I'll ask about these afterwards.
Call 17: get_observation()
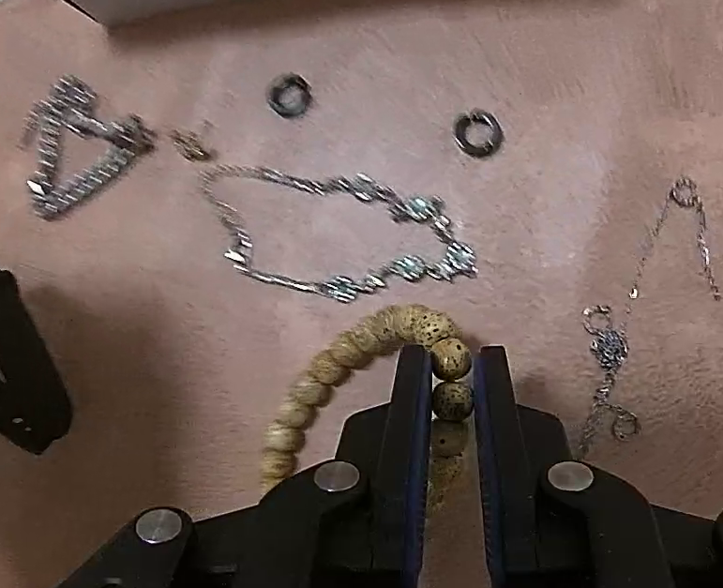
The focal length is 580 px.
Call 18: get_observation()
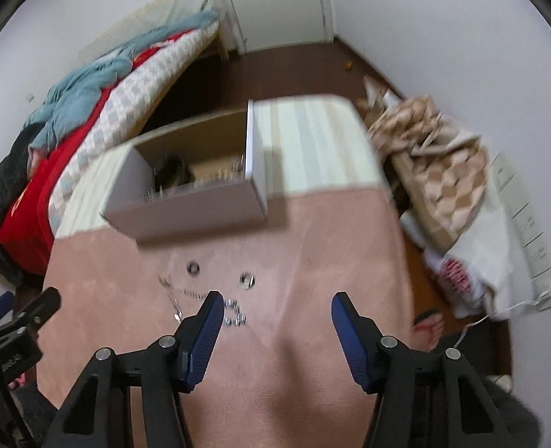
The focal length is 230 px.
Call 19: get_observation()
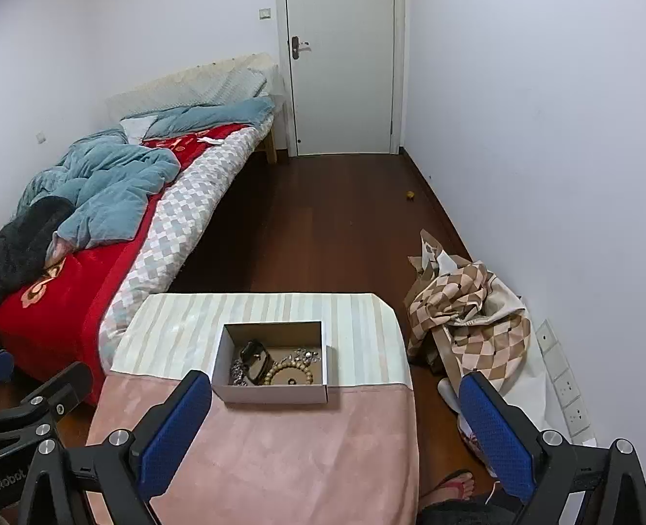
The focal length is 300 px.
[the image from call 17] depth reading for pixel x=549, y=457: 3 inches
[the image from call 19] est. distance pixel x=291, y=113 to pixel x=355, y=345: 84 inches
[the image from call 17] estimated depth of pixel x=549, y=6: 6 inches
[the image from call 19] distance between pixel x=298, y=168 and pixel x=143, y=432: 90 inches
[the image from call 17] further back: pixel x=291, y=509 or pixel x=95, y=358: Pixel x=95, y=358
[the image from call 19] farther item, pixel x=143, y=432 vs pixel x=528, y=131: Pixel x=528, y=131
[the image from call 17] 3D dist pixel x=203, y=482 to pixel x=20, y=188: 5 inches
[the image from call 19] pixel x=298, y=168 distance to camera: 87 inches
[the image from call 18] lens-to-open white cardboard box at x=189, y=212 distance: 8 inches
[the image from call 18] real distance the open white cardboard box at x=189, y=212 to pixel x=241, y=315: 4 inches
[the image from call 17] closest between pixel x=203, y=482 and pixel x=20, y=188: Pixel x=203, y=482
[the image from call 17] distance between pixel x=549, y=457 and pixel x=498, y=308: 3 inches
